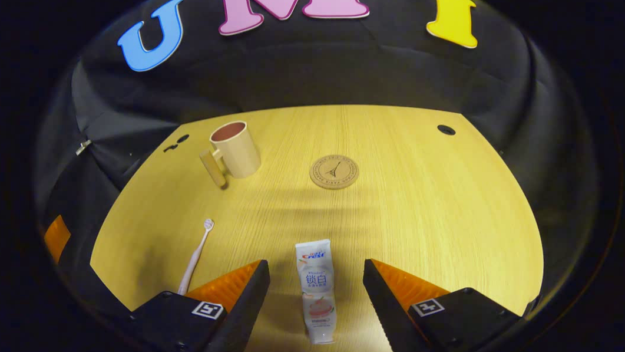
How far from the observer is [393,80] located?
1.456 feet

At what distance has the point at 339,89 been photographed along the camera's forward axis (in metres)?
0.508

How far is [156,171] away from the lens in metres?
0.443

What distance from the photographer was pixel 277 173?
15.10 inches

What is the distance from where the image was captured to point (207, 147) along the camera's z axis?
0.495 metres

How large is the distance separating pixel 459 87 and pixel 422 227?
51.6 centimetres

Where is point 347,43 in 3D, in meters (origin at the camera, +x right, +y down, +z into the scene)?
(0.087, -0.378, 0.357)

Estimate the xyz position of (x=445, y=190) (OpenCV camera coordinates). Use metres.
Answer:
(0.247, 0.028, 0.290)

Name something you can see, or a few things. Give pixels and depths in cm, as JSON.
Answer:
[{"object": "tan cup", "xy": [234, 149], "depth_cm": 33.6}, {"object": "yellow wooden tabletop", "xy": [436, 212], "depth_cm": 26.0}, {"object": "white toothpaste tube", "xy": [316, 292], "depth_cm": 19.5}, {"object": "round brown coaster", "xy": [334, 171], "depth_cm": 36.3}]

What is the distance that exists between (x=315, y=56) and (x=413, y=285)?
540 mm

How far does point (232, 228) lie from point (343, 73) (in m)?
0.503

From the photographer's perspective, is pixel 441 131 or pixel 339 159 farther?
pixel 441 131

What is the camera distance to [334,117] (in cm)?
54.0

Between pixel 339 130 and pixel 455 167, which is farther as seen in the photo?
pixel 339 130

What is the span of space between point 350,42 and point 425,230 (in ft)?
1.616

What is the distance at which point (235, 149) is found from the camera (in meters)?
0.337

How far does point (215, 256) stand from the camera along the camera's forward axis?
0.252 m

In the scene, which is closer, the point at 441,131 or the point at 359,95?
the point at 441,131
